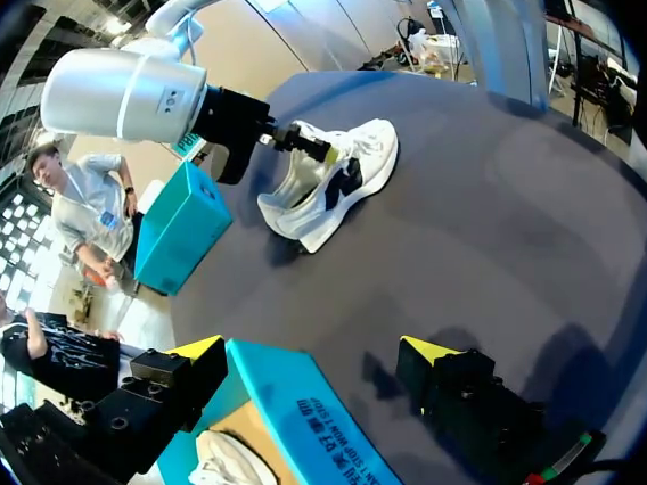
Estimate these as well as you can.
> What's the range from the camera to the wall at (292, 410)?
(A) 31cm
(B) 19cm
(B)
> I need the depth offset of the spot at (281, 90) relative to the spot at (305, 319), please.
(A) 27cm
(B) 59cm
(B)
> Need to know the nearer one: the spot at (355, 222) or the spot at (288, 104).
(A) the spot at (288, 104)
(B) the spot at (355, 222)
(B)
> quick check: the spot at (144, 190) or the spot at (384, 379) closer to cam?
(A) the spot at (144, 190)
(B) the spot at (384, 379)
(B)
